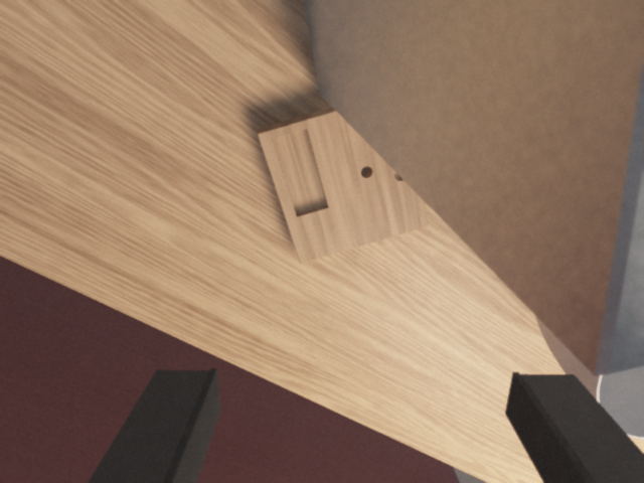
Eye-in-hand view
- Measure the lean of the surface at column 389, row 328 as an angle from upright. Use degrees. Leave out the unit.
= 90
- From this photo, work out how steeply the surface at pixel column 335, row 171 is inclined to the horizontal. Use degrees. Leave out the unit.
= 0
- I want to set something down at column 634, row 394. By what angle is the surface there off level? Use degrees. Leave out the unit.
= 86
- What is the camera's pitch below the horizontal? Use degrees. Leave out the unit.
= 63
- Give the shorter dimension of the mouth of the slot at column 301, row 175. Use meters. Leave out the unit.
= 0.02
